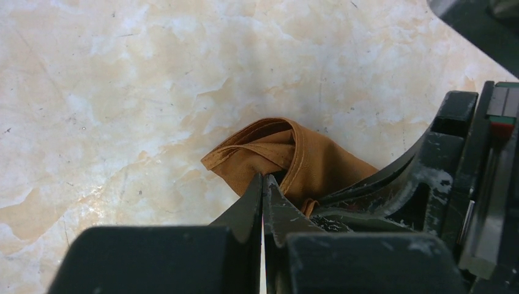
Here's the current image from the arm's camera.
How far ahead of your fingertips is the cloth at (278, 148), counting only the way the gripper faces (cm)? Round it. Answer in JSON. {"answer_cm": 3}
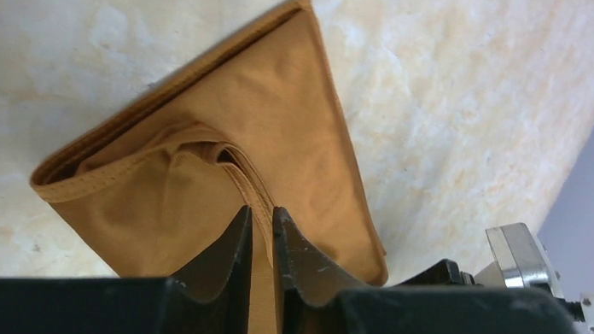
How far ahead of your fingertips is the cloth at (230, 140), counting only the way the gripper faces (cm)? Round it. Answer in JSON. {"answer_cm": 6}
